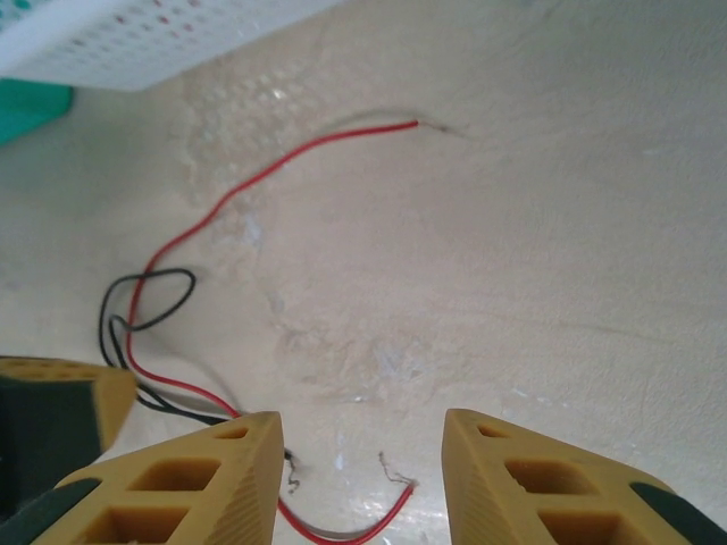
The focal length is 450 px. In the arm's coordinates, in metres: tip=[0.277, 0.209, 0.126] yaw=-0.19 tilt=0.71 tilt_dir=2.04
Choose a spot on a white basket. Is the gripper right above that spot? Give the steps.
White basket: pixel (107, 44)
Where the gripper would land: (487, 366)
Offset right in the image ≈ -0.161 m
Offset up in the image ≈ 0.151 m
Image right, in the arm's axes = (cos(yaw), sin(yaw)) = (cos(-0.19), sin(-0.19)) = (0.982, -0.189)
Image up, in the arm's axes = (-sin(yaw), cos(yaw)) = (0.189, 0.982)
Move = offset right * image right + offset up * image up = -0.161 * (0.982, -0.189) + 0.151 * (0.189, 0.982) = (-0.130, 0.179) m
Target = tip + move = (0.277, 0.209) + (-0.130, 0.179) = (0.147, 0.388) m
Length of the move = sqrt((-0.130)^2 + 0.179^2) = 0.221 m
Lined up (within 0.02 m)? 0.221 >= 0.02, so no
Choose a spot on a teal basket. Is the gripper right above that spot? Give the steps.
Teal basket: pixel (28, 105)
Where the gripper would land: (487, 366)
Offset right in the image ≈ -0.306 m
Offset up in the image ≈ 0.166 m
Image right, in the arm's axes = (cos(yaw), sin(yaw)) = (cos(-0.19), sin(-0.19)) = (0.982, -0.189)
Image up, in the arm's axes = (-sin(yaw), cos(yaw)) = (0.189, 0.982)
Move = offset right * image right + offset up * image up = -0.306 * (0.982, -0.189) + 0.166 * (0.189, 0.982) = (-0.269, 0.221) m
Target = tip + move = (0.277, 0.209) + (-0.269, 0.221) = (0.008, 0.430) m
Length of the move = sqrt((-0.269)^2 + 0.221^2) = 0.348 m
Lined up (within 0.02 m)? 0.348 >= 0.02, so no
